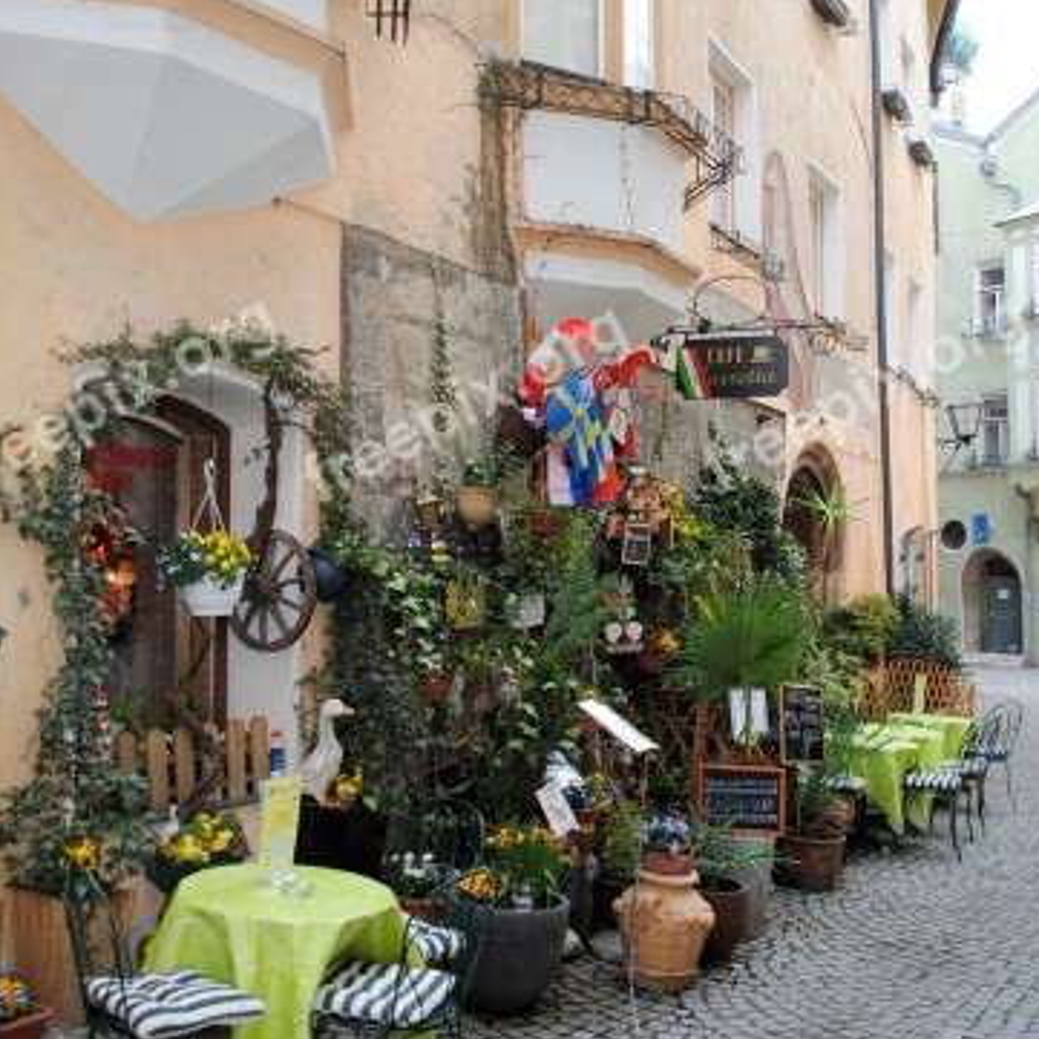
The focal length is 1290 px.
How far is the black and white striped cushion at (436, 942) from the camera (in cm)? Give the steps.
Endpoints: (410, 941), (465, 941)
Actual size ~ 21.0 cm
Size in the image = 465 - 410 = 55 px
Distance from the camera = focal length * actual size / size in the image = 1290 * 21.0 / 55 = 492.5 cm
